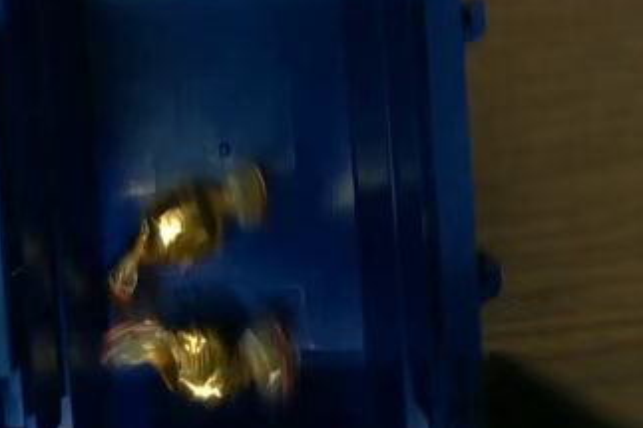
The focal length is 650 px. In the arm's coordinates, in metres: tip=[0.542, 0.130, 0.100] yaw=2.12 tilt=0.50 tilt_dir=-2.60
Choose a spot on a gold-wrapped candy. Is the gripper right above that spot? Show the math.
Gold-wrapped candy: at (188, 214)
Spot straight below the gripper: (232, 250)
Error right in the picture ≈ -0.014 m
Error up in the picture ≈ 0.012 m
Picture right, in the arm's axes = (cos(yaw), sin(yaw)) = (cos(2.12), sin(2.12)) = (-0.522, 0.853)
Picture up, in the arm's axes = (-sin(yaw), cos(yaw)) = (-0.853, -0.522)
Move = error right × picture right + error up × picture up = -0.014 × (-0.522, 0.853) + 0.012 × (-0.853, -0.522) = (-0.003, -0.018) m
Target = tip + move = (0.542, 0.130) + (-0.003, -0.018) = (0.539, 0.112) m
Distance to move = √((-0.003)² + (-0.018)²) = 0.018 m
Lined up (within 0.02 m)? 0.018 < 0.02, so yes
